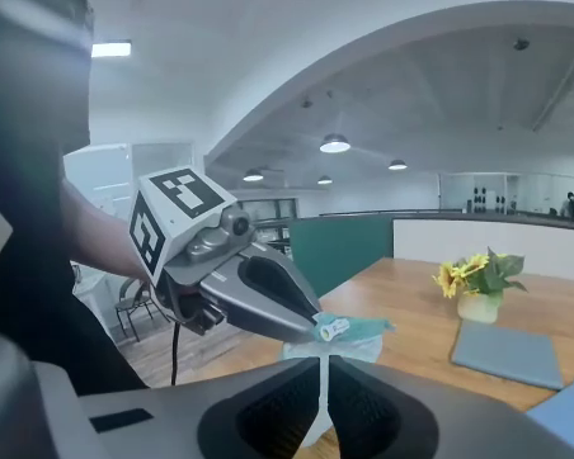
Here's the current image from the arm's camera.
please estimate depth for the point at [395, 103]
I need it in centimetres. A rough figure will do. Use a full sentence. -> The point at [395, 103] lies at roughly 295 cm from the camera.
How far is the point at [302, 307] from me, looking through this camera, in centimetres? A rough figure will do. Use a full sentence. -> Relative to the camera, the point at [302, 307] sits at a depth of 16 cm.
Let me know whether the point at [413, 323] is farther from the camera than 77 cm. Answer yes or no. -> No
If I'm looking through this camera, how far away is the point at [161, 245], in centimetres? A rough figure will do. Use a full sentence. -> Measured from the camera, the point at [161, 245] is 13 cm away.
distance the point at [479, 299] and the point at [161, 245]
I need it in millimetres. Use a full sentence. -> The point at [479, 299] and the point at [161, 245] are 551 mm apart.
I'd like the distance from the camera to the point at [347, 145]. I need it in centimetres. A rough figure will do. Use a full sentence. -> In camera coordinates, the point at [347, 145] has a depth of 317 cm.
